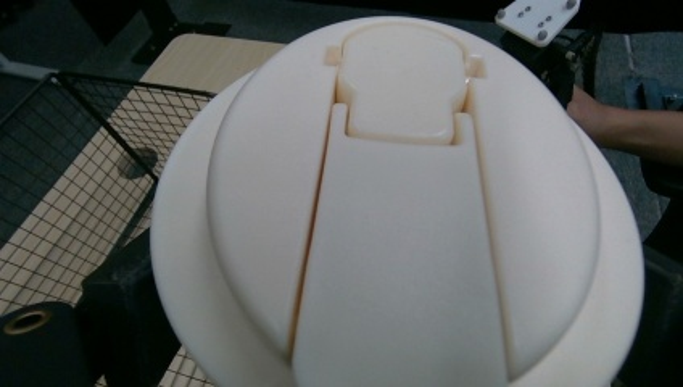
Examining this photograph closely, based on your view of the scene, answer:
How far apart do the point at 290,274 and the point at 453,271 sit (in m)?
0.024

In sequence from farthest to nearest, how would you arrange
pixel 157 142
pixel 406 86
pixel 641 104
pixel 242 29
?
pixel 242 29, pixel 641 104, pixel 157 142, pixel 406 86

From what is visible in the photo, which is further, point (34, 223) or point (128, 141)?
point (128, 141)

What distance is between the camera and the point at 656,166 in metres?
0.384

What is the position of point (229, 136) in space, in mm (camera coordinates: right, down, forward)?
(-21, -11, 66)

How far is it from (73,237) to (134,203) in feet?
0.229

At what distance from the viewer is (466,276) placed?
0.169ft

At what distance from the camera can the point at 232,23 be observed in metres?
1.578

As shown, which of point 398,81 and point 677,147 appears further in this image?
point 677,147

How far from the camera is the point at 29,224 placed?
39.7cm

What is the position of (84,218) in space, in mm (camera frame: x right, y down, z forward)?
(-294, 28, 397)

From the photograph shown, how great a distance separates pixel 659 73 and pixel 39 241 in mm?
1793

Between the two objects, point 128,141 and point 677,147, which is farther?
point 128,141

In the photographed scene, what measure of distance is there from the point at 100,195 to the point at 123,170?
1.58 inches

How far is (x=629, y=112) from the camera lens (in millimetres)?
350

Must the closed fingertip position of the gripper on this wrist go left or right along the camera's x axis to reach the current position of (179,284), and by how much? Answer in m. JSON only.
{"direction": "left", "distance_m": 0.038}

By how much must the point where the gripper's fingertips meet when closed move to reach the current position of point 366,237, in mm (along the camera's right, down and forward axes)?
(-6, -1, -59)

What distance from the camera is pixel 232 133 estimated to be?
0.066 meters

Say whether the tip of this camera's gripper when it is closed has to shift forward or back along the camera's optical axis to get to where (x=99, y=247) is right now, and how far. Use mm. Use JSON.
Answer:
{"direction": "forward", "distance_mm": 263}

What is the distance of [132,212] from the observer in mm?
397

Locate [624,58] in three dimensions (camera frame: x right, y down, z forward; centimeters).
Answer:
(107.6, -51.4, 132.1)

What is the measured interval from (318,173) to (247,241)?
0.65 inches

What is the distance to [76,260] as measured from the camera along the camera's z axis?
37.0 cm

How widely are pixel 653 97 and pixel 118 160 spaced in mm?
1552

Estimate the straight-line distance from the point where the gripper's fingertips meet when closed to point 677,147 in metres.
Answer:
0.408

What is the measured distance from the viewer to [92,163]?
1.443 feet

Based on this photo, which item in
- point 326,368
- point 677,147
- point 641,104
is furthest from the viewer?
point 641,104
